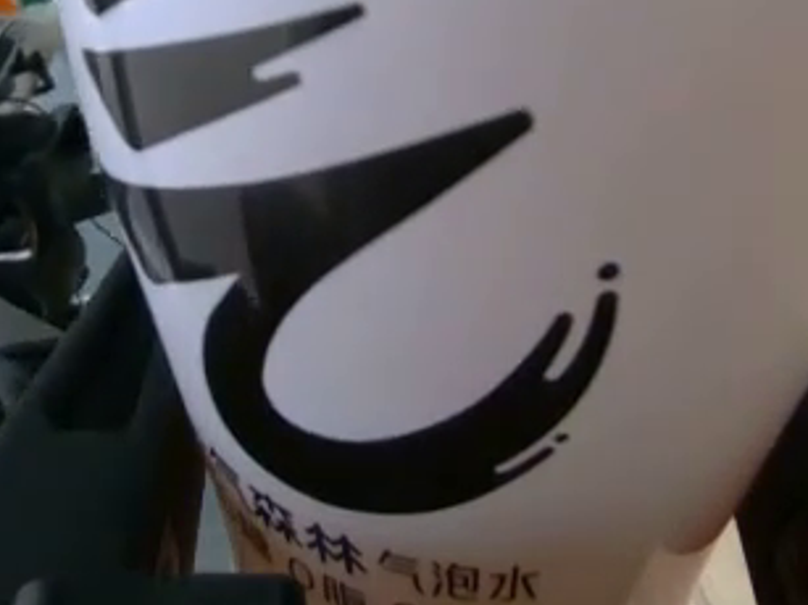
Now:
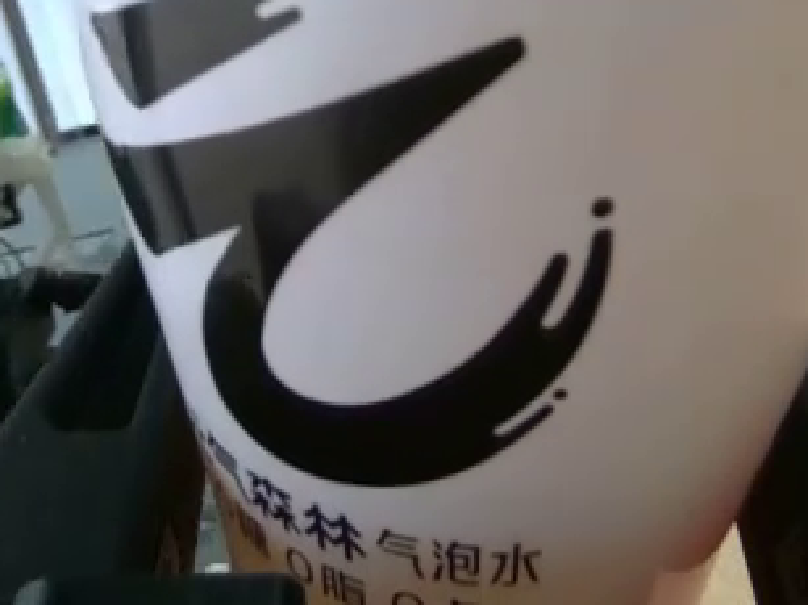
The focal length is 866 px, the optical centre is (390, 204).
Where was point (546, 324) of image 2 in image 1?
moved
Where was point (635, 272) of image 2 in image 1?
moved
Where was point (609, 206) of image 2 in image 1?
moved
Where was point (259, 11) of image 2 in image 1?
moved
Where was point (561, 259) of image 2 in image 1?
moved
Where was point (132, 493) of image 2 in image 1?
on the gripper
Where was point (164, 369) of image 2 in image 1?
on the gripper
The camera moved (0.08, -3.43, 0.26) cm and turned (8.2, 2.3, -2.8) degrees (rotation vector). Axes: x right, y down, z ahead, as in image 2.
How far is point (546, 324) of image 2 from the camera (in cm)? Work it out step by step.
In image 1: it moved, so can't triangulate
Estimated depth: about 6.4 cm
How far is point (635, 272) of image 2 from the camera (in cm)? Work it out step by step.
In image 1: it moved, so can't triangulate
Estimated depth: about 6.2 cm
